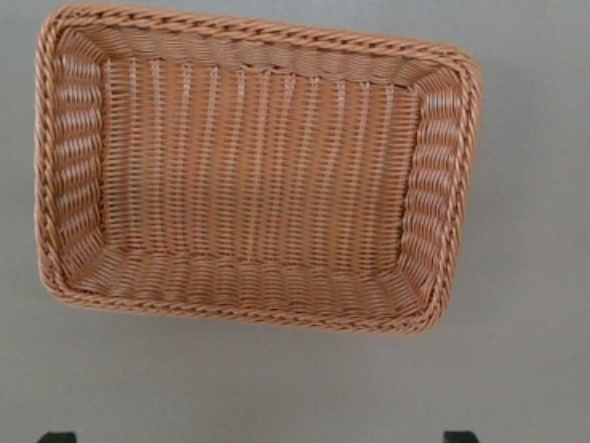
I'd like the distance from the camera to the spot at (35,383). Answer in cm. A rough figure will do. It's 60 cm away.
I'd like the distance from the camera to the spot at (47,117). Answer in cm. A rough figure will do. It's 48 cm away.
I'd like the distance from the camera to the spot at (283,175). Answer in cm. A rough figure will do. It's 55 cm away.
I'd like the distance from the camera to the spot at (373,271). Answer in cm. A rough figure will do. It's 57 cm away.
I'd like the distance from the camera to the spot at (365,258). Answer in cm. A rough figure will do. It's 57 cm away.
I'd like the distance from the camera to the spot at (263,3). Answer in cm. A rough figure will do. It's 52 cm away.
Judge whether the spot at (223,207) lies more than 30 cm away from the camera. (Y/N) Y
